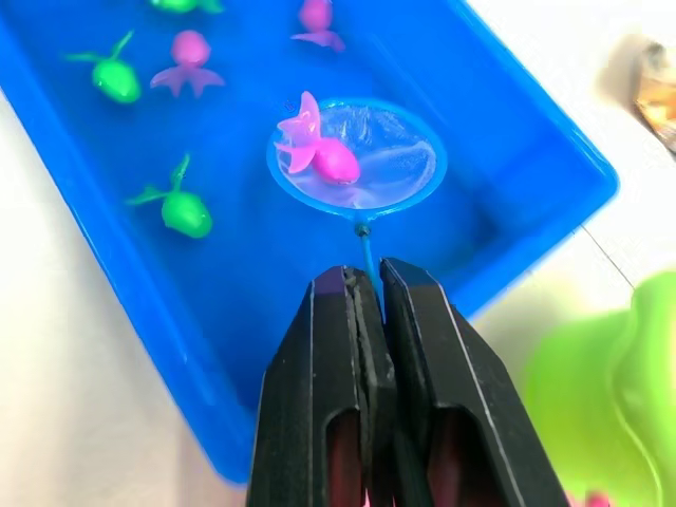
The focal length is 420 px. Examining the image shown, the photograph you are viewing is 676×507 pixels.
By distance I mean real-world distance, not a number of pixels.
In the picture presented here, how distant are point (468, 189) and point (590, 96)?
9.06 inches

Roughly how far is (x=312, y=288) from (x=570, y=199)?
0.183 metres

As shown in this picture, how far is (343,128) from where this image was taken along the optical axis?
18.9 cm

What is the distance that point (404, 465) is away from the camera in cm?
6.0

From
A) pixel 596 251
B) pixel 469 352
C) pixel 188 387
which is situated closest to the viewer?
pixel 469 352

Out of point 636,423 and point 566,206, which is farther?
point 566,206

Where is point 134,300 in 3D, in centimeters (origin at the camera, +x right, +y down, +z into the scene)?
(-6.2, 1.5, 12.6)

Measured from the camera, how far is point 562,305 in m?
0.247

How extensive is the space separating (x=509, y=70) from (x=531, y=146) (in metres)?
0.040

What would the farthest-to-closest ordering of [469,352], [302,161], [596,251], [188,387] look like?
1. [596,251]
2. [302,161]
3. [188,387]
4. [469,352]

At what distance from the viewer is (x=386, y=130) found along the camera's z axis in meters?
0.187

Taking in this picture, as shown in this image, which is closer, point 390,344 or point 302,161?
point 390,344

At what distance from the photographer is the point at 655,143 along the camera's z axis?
1.222 ft

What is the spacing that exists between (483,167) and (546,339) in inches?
4.04

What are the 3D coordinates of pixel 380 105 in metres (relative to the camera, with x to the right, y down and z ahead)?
(0.019, -0.066, 0.187)

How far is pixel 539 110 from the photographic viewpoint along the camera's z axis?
0.665 feet

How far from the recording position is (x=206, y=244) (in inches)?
7.51

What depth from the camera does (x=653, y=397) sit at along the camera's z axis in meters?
0.137

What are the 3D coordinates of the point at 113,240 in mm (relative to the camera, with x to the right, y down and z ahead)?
(-72, -3, 131)

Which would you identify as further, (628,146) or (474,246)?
(628,146)

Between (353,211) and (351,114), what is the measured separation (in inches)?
1.96

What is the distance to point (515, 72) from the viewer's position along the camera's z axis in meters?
0.205
